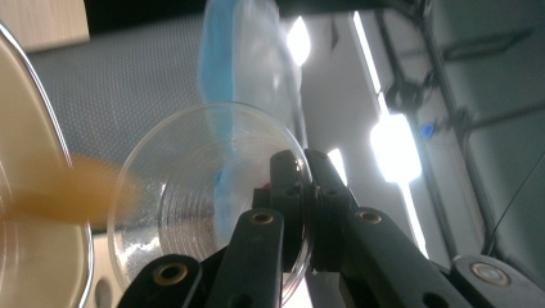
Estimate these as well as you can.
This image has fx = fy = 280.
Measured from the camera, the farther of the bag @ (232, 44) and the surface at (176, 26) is the surface at (176, 26).
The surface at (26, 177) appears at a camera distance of thirteen centimetres.
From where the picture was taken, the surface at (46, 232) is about thirteen centimetres away.
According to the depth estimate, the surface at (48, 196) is thirteen centimetres from the camera.
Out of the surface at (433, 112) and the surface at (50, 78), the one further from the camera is the surface at (433, 112).
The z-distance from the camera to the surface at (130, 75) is twenty-one centimetres.
